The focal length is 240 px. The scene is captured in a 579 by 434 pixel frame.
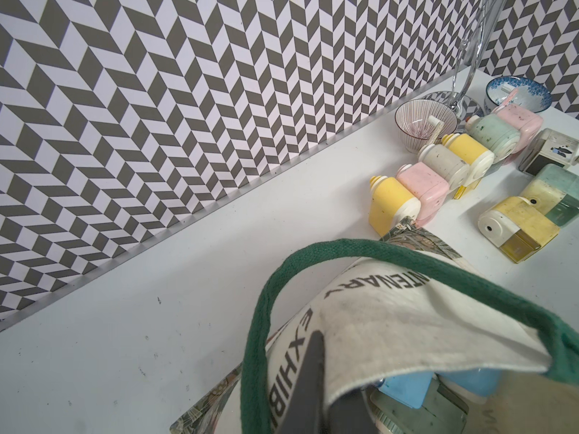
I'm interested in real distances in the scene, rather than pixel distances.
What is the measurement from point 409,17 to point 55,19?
0.571 m

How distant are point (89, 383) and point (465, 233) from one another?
63.1 centimetres

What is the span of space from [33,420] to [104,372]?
0.281 feet

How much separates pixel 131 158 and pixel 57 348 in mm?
288

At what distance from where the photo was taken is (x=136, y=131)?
37.2cm

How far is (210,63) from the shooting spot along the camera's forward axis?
364mm

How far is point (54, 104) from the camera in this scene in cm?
31.2

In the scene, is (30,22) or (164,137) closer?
(30,22)

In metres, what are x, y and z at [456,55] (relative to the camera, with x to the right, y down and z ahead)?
(0.469, -0.424, 0.659)

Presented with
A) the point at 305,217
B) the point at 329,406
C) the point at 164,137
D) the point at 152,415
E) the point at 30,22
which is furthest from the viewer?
the point at 305,217

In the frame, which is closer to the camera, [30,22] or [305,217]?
[30,22]

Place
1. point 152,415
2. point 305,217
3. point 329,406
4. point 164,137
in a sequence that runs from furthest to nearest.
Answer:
point 305,217 → point 164,137 → point 152,415 → point 329,406

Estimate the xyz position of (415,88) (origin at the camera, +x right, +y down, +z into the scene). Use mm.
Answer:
(345, -330, 649)

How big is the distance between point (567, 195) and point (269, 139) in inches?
20.03

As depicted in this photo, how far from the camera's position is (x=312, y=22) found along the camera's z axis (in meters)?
0.398

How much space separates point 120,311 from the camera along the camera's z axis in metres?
0.405

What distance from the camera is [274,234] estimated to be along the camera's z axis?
466 mm

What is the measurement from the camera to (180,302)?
15.96 inches

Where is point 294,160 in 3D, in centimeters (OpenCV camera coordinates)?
(1.6, -12.2, 57.1)

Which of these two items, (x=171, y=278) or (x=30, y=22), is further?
(x=171, y=278)

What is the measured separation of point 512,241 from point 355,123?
1.319 feet

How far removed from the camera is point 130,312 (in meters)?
0.403

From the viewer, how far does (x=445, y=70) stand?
67.5cm
